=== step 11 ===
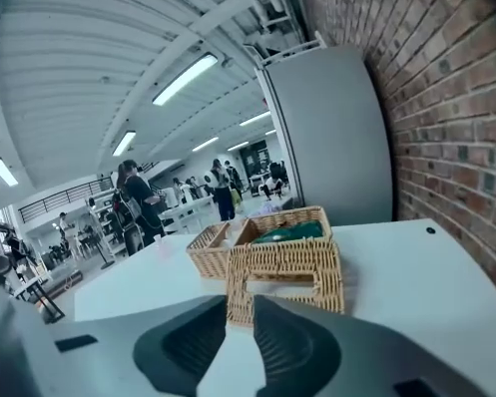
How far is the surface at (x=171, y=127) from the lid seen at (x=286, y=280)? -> 489.9 cm.
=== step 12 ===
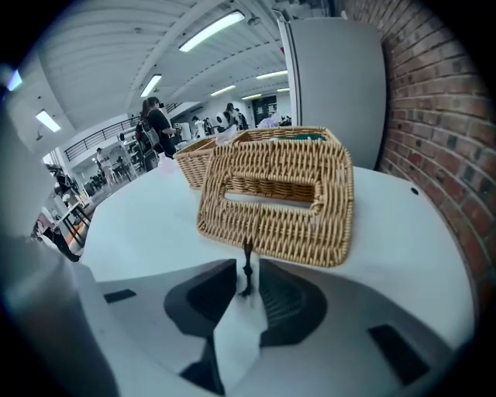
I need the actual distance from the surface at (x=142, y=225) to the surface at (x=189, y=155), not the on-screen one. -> 18.4 cm.
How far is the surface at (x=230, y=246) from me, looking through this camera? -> 13.8 cm.
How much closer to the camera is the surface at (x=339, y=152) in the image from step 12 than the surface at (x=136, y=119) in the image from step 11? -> 260.7 cm.
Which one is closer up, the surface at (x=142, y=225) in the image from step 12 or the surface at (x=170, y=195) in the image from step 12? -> The surface at (x=142, y=225) in the image from step 12.
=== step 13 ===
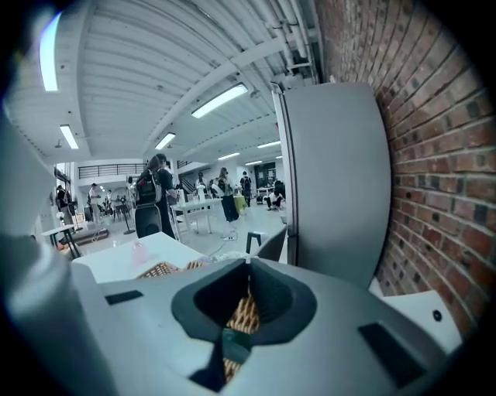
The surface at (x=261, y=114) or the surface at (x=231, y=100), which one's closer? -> The surface at (x=231, y=100).
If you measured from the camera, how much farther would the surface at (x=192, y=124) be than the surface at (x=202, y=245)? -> 76.0 cm.
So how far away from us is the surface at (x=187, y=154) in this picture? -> 451.9 cm.
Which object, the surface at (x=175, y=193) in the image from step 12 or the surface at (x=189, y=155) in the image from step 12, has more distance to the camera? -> The surface at (x=175, y=193) in the image from step 12.
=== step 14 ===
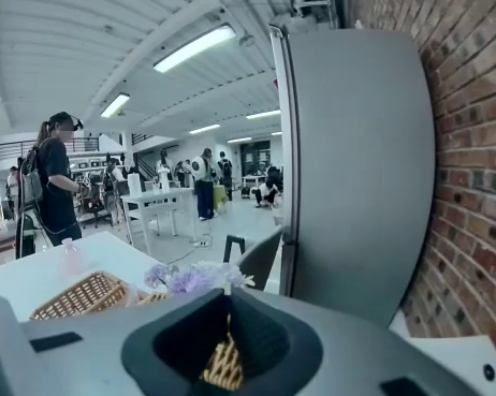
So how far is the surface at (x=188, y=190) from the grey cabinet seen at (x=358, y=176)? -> 191.7 cm.
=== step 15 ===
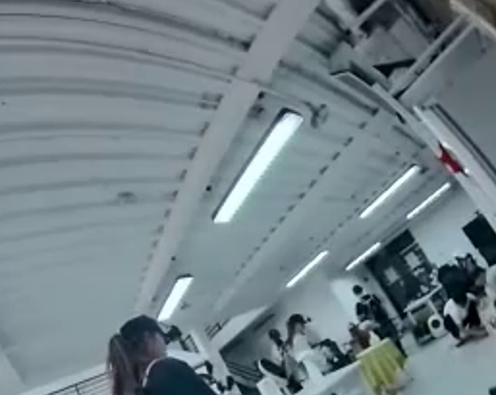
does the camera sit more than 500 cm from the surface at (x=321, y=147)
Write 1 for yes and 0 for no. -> 0
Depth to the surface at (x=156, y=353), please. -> 101.4 cm.
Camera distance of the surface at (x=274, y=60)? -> 209.7 cm.
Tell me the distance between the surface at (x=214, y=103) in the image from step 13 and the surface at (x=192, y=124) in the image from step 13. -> 154.4 cm.
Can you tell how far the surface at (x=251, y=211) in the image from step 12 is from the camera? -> 12.9 cm.
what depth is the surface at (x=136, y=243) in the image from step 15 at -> 306.8 cm.
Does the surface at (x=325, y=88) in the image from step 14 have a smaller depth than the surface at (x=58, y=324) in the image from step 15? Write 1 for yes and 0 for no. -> 1
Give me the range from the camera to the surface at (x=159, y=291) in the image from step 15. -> 400.7 cm.
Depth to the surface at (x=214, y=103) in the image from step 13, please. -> 169.0 cm.
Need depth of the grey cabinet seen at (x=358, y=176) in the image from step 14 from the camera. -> 50.5 cm.
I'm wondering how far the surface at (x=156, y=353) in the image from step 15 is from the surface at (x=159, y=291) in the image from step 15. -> 321.3 cm.
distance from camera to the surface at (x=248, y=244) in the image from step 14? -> 80.8 cm.
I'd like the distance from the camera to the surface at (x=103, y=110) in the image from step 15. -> 192.2 cm.
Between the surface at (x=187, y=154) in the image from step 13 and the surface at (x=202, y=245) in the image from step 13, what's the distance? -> 415.5 cm.
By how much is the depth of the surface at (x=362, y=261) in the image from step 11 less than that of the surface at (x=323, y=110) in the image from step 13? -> 19.6 cm.
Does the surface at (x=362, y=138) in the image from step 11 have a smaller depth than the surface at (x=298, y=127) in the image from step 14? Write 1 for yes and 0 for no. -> 0
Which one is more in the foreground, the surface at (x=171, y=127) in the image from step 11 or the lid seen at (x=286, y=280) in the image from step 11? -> The lid seen at (x=286, y=280) in the image from step 11.
